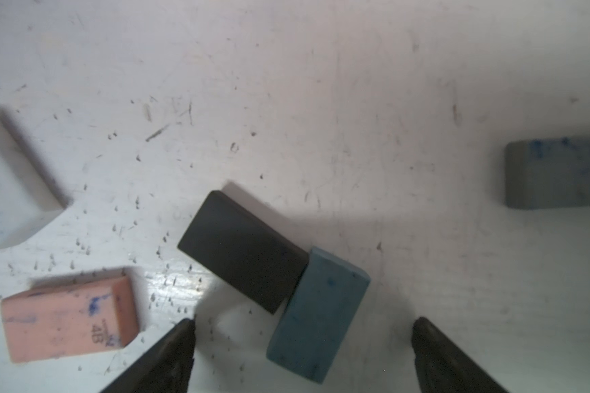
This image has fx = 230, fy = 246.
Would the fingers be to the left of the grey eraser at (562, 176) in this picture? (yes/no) Yes
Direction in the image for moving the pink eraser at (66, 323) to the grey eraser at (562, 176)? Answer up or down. Up
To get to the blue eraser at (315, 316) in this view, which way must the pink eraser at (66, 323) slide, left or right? Right
